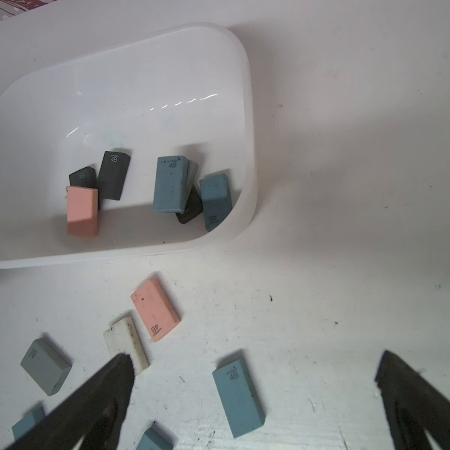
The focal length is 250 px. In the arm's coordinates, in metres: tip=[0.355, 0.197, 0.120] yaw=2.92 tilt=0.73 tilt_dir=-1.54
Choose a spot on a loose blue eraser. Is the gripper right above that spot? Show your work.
Loose blue eraser: pixel (237, 395)
Spot straight below the gripper: (285, 326)
Gap right in the picture ≈ -0.036 m
Gap up in the picture ≈ -0.045 m
Picture right, in the arm's axes = (cos(yaw), sin(yaw)) = (cos(2.92), sin(2.92)) = (-0.976, 0.220)
Picture up, in the arm's axes = (-sin(yaw), cos(yaw)) = (-0.220, -0.976)
Move = gap right × picture right + gap up × picture up = -0.036 × (-0.976, 0.220) + (-0.045) × (-0.220, -0.976) = (0.045, 0.036) m
Goal = tip + move = (0.355, 0.197) + (0.045, 0.036) = (0.400, 0.233) m
Length of the move = √(0.045² + 0.036²) = 0.058 m
Lined up (within 0.02 m)? 0.058 ≥ 0.02, so no
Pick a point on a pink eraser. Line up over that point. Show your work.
Pink eraser: pixel (156, 307)
Spot straight below the gripper: (285, 326)
Gap right in the picture ≈ -0.109 m
Gap up in the picture ≈ 0.011 m
Picture right, in the arm's axes = (cos(yaw), sin(yaw)) = (cos(2.92), sin(2.92)) = (-0.976, 0.220)
Picture up, in the arm's axes = (-sin(yaw), cos(yaw)) = (-0.220, -0.976)
Move = gap right × picture right + gap up × picture up = -0.109 × (-0.976, 0.220) + 0.011 × (-0.220, -0.976) = (0.104, -0.035) m
Goal = tip + move = (0.355, 0.197) + (0.104, -0.035) = (0.459, 0.162) m
Length of the move = √(0.104² + (-0.035)²) = 0.110 m
Lined up already (within 0.02 m)? 0.110 ≥ 0.02, so no
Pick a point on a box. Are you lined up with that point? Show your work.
Box: pixel (146, 78)
Spot straight below the gripper: (285, 326)
Gap right in the picture ≈ -0.119 m
Gap up in the picture ≈ 0.202 m
Picture right, in the arm's axes = (cos(yaw), sin(yaw)) = (cos(2.92), sin(2.92)) = (-0.976, 0.220)
Picture up, in the arm's axes = (-sin(yaw), cos(yaw)) = (-0.220, -0.976)
Move = gap right × picture right + gap up × picture up = -0.119 × (-0.976, 0.220) + 0.202 × (-0.220, -0.976) = (0.072, -0.223) m
Goal = tip + move = (0.355, 0.197) + (0.072, -0.223) = (0.427, -0.026) m
Length of the move = √(0.072² + (-0.223)²) = 0.234 m
Lined up (within 0.02 m)? 0.234 ≥ 0.02, so no
